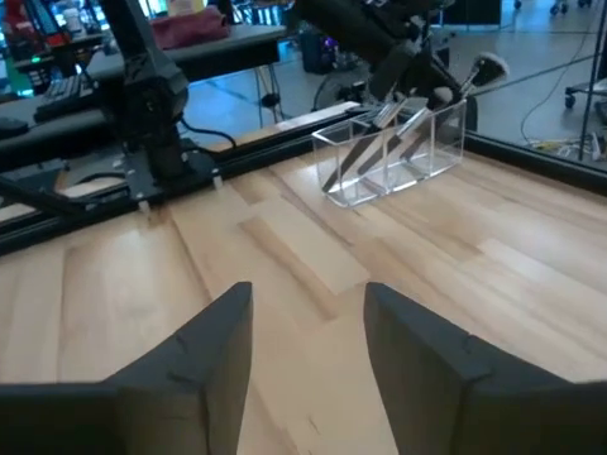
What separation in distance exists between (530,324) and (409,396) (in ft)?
0.859

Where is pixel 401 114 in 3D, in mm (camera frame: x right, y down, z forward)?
(108, -126, 467)

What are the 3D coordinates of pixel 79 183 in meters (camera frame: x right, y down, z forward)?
(-0.362, -0.071, 0.635)

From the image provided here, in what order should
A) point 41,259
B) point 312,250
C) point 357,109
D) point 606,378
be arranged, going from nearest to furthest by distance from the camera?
point 606,378 < point 312,250 < point 41,259 < point 357,109

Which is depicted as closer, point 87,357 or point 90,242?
point 87,357

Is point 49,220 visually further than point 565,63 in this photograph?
No

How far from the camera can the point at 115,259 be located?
443mm

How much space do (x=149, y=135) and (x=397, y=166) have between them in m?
0.314

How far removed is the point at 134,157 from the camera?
65.4 centimetres

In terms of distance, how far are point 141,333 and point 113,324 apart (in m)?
0.034

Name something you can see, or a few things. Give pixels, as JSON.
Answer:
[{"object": "clear container", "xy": [391, 154]}]

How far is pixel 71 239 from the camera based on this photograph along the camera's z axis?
0.498 metres

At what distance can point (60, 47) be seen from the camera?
2887mm

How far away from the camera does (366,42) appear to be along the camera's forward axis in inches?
17.68

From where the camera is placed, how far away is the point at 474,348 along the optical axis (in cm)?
7.2

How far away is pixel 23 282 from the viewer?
42.7cm

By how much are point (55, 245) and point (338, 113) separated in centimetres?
50.9

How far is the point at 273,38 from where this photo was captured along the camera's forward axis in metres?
0.899
